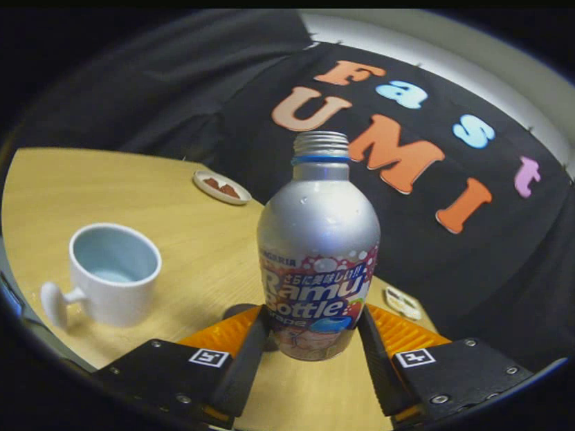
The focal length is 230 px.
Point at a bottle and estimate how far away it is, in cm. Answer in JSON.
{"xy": [319, 223], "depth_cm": 9.2}
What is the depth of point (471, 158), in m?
0.665
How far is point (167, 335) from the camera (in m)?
0.169
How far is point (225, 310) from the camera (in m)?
0.254
